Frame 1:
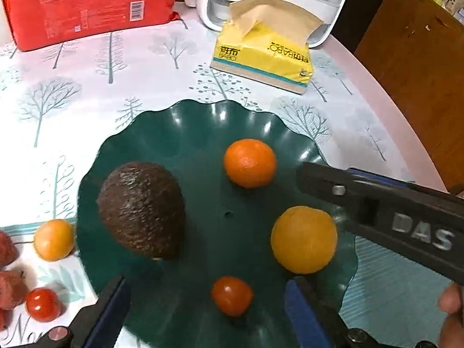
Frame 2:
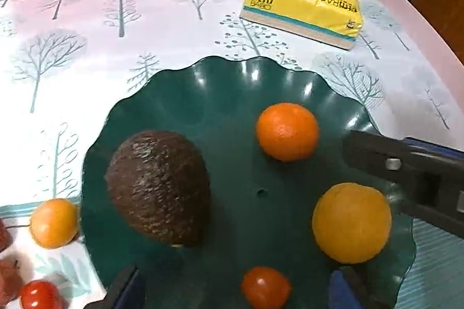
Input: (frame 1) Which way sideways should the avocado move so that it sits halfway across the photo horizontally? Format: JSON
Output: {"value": "right"}
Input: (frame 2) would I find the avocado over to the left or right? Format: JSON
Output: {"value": "left"}
